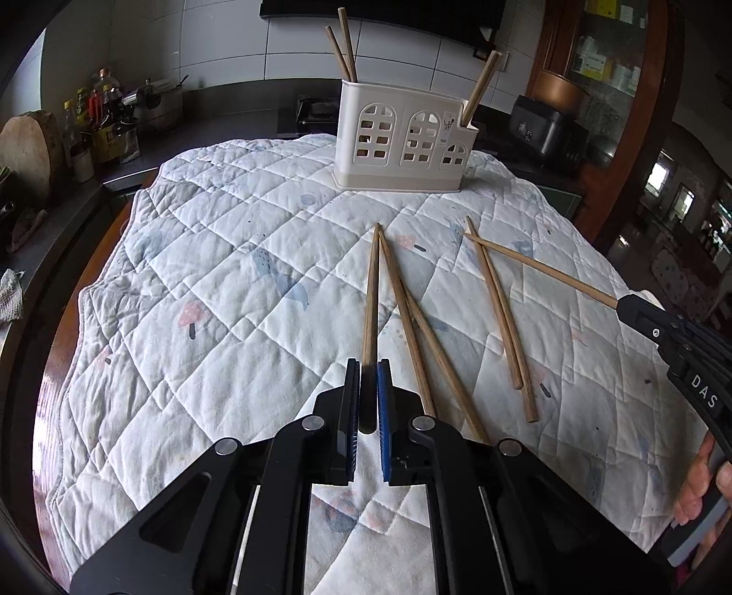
what is distance of the white utensil holder near (405, 137) to the camera -> 12.3 inches
Depth reading at the quilted cloth near (219, 283)? -> 8.5 inches
From where this photo was taken, how far away is the surface at (439, 443)? -> 2.8 inches
Let me check the distance from the quilted cloth near (219, 283) to the white utensil holder near (405, 137). -> 10.7 inches
please estimate depth for the surface at (334, 101) -> 29.2 inches
Please tell me the depth of the surface at (387, 232) as seen from the camera. -> 11.6 inches
Out of the surface at (601, 339) and the surface at (476, 372), which one is the farther away? -> The surface at (601, 339)
Okay, the surface at (277, 282) versus the surface at (241, 395): which one's closer to the camera? -> The surface at (241, 395)
